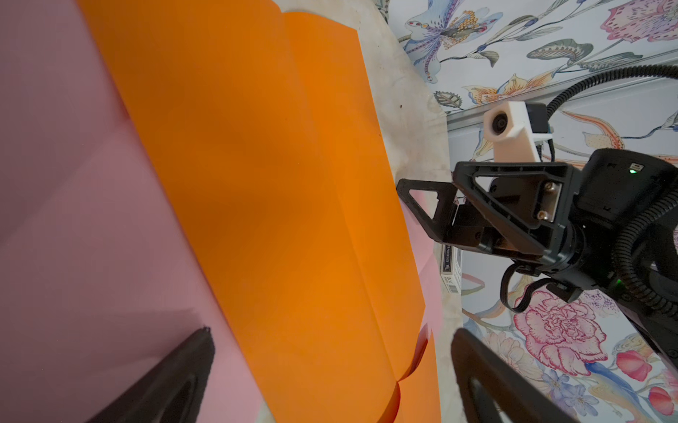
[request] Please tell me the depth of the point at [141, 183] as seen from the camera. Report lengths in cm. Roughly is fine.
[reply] 8 centimetres
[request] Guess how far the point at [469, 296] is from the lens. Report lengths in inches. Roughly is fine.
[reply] 23 inches
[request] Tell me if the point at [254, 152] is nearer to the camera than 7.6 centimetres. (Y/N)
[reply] N
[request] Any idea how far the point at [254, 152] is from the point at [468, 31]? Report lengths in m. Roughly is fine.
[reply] 0.36 metres
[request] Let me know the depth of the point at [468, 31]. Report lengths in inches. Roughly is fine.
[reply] 13 inches
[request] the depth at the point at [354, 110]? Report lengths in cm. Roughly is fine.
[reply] 20 centimetres
